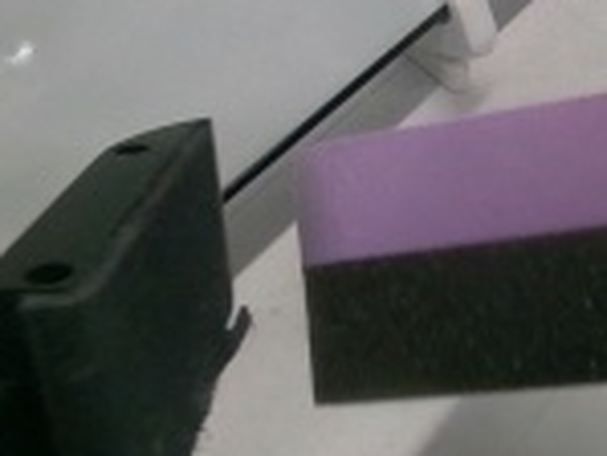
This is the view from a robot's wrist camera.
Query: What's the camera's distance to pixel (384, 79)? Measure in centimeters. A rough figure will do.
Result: 26 cm
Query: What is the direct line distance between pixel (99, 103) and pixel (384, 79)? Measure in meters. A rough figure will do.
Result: 0.11 m
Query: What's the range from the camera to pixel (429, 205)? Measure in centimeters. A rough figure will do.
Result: 10 cm
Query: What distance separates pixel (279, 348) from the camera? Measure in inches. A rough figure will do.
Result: 8 in
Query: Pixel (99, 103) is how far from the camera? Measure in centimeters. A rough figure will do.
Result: 18 cm
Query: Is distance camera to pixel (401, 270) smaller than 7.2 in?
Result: Yes
